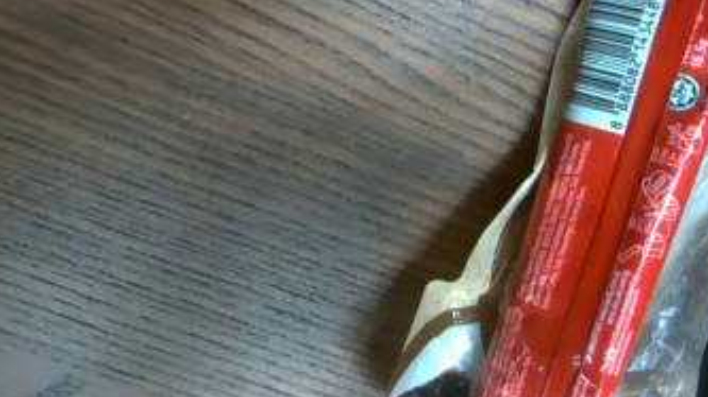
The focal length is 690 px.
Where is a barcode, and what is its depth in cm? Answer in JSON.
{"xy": [624, 3], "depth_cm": 15.0}
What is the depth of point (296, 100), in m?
0.164
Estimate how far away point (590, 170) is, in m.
0.152
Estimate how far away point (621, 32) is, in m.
0.149
